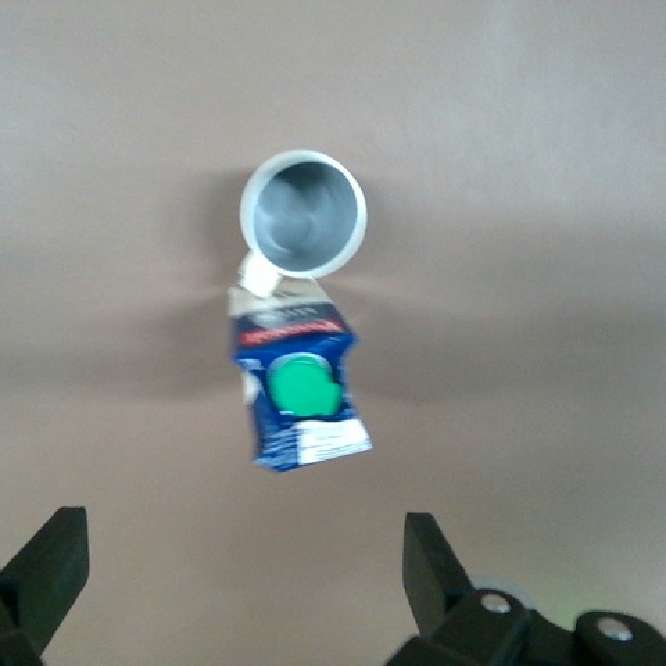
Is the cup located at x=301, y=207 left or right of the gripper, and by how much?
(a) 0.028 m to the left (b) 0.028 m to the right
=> (b)
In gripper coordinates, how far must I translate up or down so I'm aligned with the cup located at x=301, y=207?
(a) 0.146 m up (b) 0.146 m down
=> (a)
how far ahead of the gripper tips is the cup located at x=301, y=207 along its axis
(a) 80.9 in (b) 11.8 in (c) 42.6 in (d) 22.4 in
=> (b)
